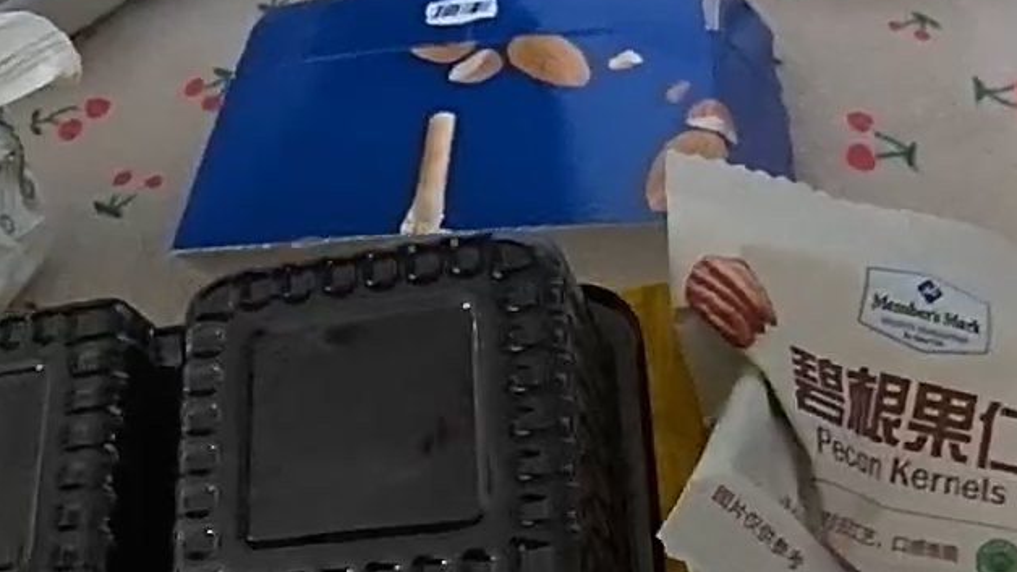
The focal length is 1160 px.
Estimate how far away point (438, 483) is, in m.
0.115
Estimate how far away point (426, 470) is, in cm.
11.6
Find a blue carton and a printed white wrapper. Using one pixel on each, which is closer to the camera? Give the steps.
Blue carton: pixel (565, 81), depth ~ 18.5 cm
Printed white wrapper: pixel (863, 512), depth ~ 14.0 cm
Depths: 14.0 < 18.5
Answer: printed white wrapper
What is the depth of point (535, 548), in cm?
10.9
